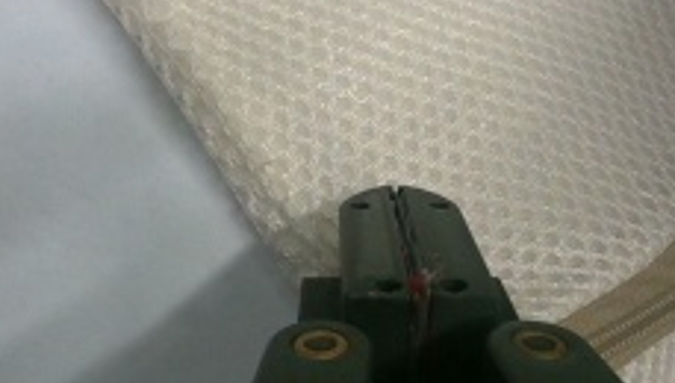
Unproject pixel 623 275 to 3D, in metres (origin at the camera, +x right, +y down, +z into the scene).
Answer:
(0.050, 0.015, 0.112)

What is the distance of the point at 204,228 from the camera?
0.355 feet

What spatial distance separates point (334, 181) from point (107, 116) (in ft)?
0.133

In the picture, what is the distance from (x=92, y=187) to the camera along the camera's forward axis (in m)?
0.106

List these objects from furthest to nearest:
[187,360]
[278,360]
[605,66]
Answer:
[605,66]
[187,360]
[278,360]

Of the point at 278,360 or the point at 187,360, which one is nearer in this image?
the point at 278,360

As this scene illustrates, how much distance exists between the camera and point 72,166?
10.6 centimetres

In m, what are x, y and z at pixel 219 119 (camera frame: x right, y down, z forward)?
(-0.021, -0.012, 0.112)

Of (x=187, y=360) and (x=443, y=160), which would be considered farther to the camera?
(x=443, y=160)

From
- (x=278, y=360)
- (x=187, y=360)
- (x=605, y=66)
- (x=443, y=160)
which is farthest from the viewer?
(x=605, y=66)

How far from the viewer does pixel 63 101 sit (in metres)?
0.109

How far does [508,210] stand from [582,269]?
1.9 cm

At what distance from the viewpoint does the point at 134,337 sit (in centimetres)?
10.0

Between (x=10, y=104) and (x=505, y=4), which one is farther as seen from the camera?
(x=505, y=4)

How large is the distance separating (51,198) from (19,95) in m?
0.019

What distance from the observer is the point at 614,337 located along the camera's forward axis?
10.5cm

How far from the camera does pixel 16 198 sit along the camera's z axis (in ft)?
0.335

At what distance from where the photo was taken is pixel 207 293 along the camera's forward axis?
4.13 inches

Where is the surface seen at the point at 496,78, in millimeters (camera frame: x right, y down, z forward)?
(33, -23, 132)

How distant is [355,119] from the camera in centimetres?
12.1

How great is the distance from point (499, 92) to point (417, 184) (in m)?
0.028

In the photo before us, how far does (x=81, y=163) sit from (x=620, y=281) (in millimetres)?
95
